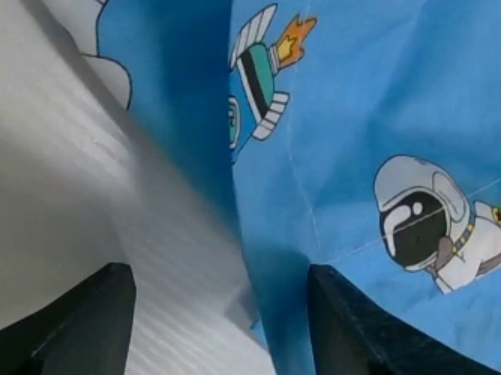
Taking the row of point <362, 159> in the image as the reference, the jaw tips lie below it.
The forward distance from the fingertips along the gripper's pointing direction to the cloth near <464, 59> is 6.9 centimeters.
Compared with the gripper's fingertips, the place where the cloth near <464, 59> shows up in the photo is higher.
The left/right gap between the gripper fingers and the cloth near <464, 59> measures 7.6 centimeters to the right.
